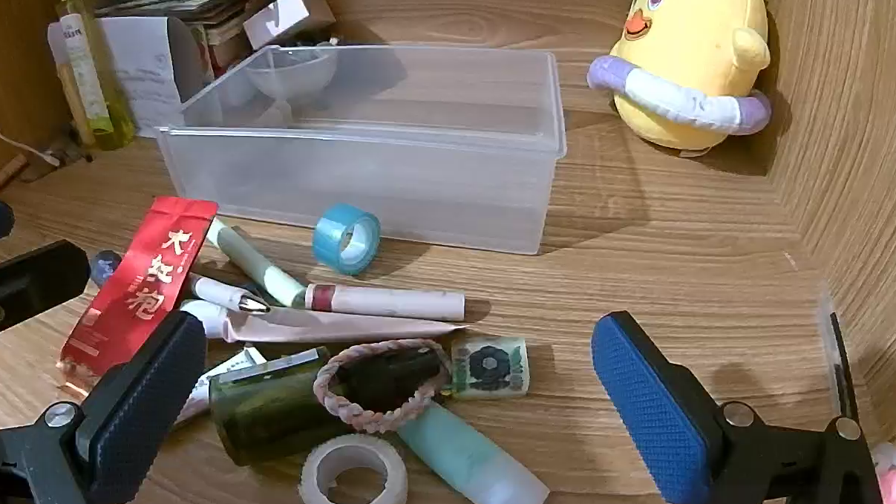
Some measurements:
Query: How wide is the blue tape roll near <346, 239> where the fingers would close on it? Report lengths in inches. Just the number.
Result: 1.6
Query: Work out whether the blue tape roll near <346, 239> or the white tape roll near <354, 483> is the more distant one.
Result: blue tape roll
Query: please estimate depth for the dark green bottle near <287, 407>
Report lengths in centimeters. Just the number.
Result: 15.6
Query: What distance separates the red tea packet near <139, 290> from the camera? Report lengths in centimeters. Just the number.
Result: 20.6
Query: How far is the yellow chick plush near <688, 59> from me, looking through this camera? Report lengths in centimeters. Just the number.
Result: 27.1
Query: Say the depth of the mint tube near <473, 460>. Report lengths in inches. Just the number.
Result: 6.0
